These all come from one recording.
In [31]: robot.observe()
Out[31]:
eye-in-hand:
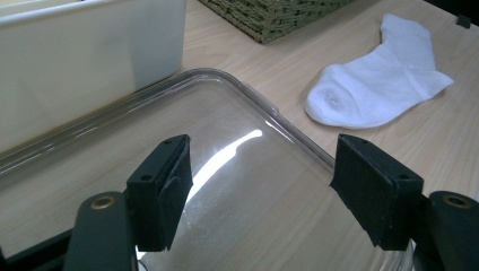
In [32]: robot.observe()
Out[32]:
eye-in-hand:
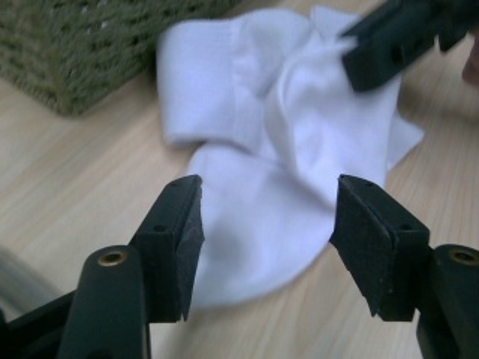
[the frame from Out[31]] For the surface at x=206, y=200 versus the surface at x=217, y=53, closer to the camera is the surface at x=206, y=200.
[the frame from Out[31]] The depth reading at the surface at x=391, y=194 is 6.7 centimeters.
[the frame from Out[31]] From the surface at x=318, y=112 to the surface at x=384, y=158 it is 13.1 centimeters.
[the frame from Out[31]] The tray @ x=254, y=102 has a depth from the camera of 20.7 centimeters.
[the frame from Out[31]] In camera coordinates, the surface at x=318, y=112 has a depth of 20.6 centimeters.
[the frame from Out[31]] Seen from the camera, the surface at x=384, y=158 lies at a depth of 7.9 centimeters.
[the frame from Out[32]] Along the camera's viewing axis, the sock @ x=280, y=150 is 16.5 centimeters out.
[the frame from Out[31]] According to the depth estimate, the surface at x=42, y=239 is 12.2 centimeters from the camera.
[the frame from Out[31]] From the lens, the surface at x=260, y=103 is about 20.6 centimeters away.
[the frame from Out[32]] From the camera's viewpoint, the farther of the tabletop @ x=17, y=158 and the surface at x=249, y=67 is the surface at x=249, y=67.
